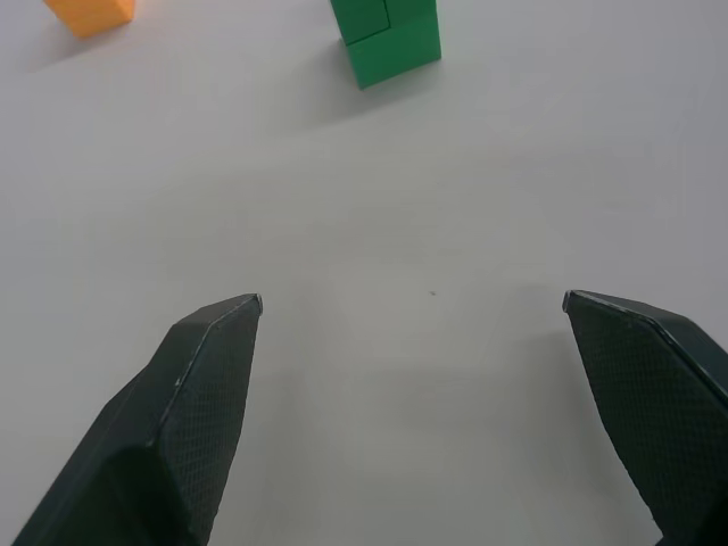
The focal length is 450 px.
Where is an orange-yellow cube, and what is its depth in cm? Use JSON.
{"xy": [87, 17], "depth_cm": 21.6}
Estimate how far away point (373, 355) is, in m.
0.11
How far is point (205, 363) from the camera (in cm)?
6.8
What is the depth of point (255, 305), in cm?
9.4
